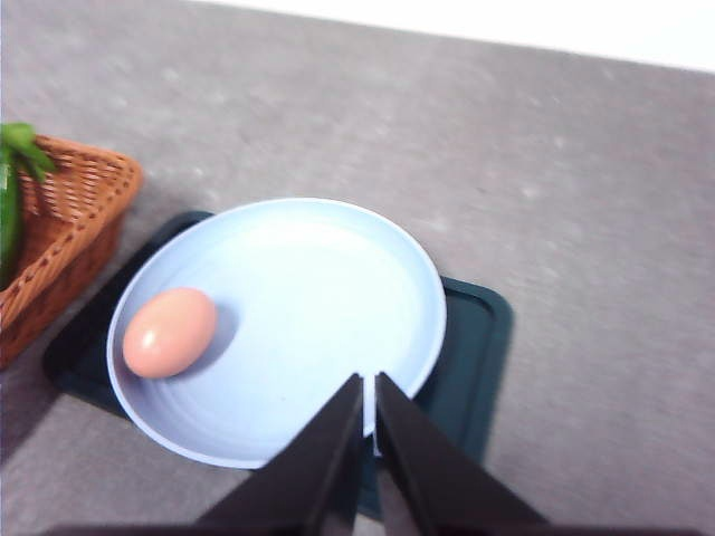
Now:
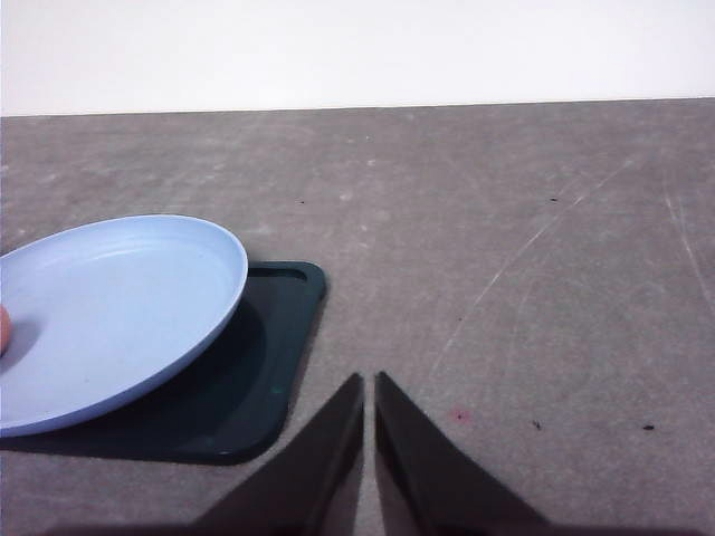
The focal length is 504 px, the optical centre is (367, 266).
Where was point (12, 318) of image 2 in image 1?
[211, 298]
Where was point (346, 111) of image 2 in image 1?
[531, 51]
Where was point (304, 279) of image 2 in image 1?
[490, 313]
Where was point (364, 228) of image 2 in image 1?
[553, 246]
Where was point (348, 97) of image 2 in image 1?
[537, 35]
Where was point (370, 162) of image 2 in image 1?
[559, 142]
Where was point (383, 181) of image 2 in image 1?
[576, 177]
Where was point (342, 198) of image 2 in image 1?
[527, 193]
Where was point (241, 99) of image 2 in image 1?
[414, 18]
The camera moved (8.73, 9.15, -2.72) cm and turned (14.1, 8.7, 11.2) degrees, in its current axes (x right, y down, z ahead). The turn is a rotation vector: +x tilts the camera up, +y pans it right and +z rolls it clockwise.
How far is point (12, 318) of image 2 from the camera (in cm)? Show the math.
Match in image 1: (211, 298)
Lens distortion: small
With the camera's turn undone = (211, 298) rotated by (-14.1, -8.7, -11.2) degrees = (134, 475)
Parallax in y = 475 − 318 = 157 px
Pixels from centre = 475 − 266 = 209 px
Depth = (focal length × move down − pixels from centre × move ahead) ÷ parallax = (504 × 9.15 − 209 × (-2.72)) ÷ 157 = (4611.6 − (-568.48)) ÷ 157 = 5180.08 ÷ 157 = 33.0 cm
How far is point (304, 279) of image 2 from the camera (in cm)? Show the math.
Match in image 1: (490, 313)
Lens distortion: small
With the camera's turn undone = (490, 313) rotated by (-14.1, -8.7, -11.2) degrees = (435, 422)
Parallax in y = 422 − 279 = 143 px
Pixels from centre = 422 − 266 = 156 px
Depth = (focal length × move down − pixels from centre × move ahead) ÷ parallax = (504 × 9.15 − 156 × (-2.72)) ÷ 143 = (4611.6 − (-424.32)) ÷ 143 = 5035.92 ÷ 143 = 35.2 cm
